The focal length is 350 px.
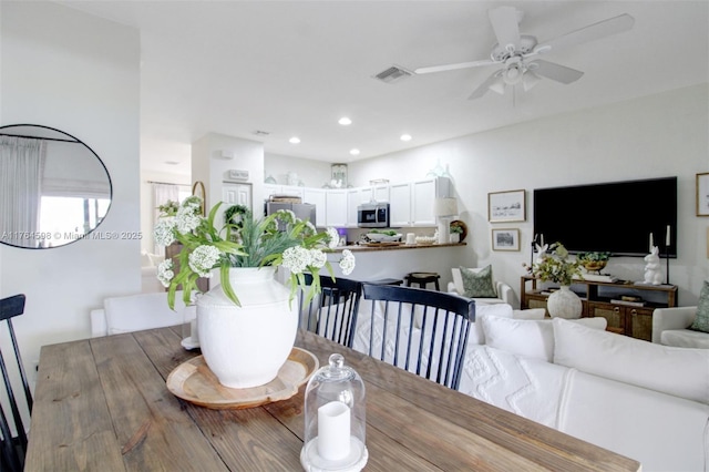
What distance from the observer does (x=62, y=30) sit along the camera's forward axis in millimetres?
2229

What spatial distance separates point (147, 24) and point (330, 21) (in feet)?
4.19

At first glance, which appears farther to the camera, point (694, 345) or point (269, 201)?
point (269, 201)

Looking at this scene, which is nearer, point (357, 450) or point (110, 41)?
point (357, 450)

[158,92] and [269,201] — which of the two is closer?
[158,92]

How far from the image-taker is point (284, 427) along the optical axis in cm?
87

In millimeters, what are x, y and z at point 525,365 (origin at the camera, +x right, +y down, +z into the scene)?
(767, 578, 1580)

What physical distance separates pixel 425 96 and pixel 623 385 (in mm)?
3224

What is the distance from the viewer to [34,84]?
2119mm

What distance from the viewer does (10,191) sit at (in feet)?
6.69

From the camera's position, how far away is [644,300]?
383 centimetres

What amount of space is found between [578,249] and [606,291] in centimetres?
57

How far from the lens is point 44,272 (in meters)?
2.15

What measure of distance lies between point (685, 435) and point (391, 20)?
2613mm

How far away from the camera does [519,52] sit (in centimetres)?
248

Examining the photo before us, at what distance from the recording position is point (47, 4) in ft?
7.18

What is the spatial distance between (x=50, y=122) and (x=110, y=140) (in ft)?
1.01

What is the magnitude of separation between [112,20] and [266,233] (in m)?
2.29

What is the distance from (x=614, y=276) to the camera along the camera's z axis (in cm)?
415

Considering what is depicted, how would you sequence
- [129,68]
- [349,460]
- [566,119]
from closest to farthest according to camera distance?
[349,460] < [129,68] < [566,119]

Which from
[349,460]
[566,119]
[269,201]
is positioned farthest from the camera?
[269,201]

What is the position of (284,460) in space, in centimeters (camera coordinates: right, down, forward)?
(-15, 47, 74)

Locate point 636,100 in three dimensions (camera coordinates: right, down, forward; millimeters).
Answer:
(3158, -1520, 3949)
